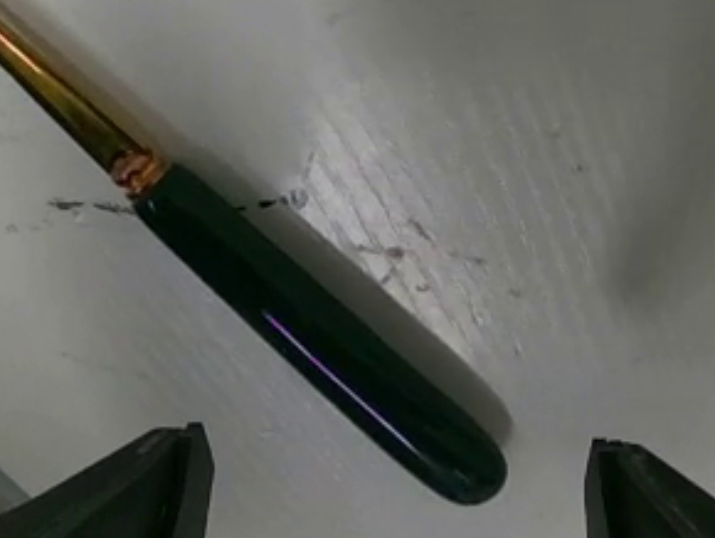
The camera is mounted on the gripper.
camera-to-spot at (516, 225) distance (cm):
14.9
camera-to-spot at (232, 77) distance (cm):
14.0
camera-to-spot at (615, 393) distance (cm):
16.7
camera-to-spot at (474, 351) distance (cm):
16.5
